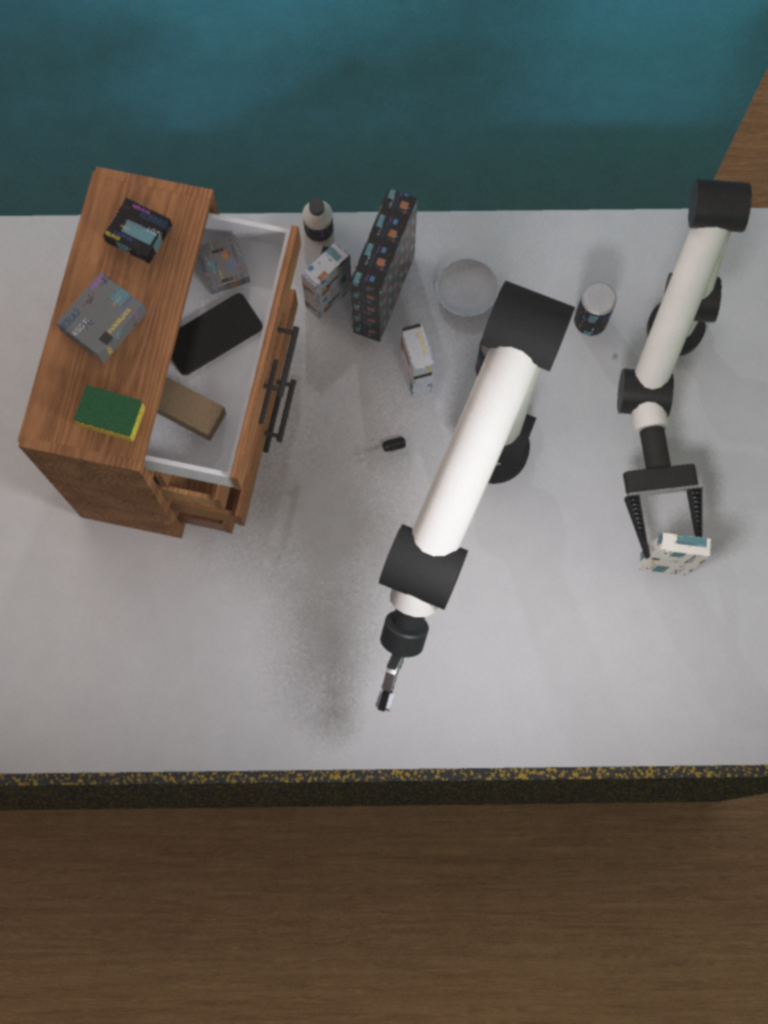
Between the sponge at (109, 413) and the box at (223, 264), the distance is 0.35 meters.
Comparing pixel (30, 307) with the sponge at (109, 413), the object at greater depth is pixel (30, 307).
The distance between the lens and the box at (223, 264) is 2.46 meters.
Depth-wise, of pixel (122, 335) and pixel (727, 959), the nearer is pixel (122, 335).
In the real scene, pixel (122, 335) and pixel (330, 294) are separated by 0.60 meters, point to point.
